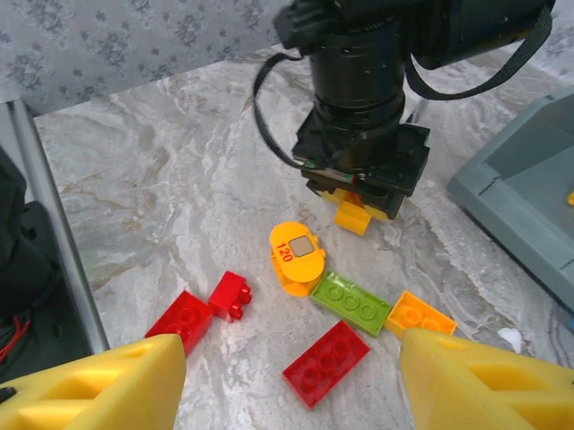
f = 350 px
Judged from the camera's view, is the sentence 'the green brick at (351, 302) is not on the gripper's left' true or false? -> True.
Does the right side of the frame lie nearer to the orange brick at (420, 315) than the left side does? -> Yes.
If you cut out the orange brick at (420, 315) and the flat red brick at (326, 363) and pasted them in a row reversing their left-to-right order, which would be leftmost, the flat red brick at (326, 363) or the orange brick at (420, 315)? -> The orange brick.
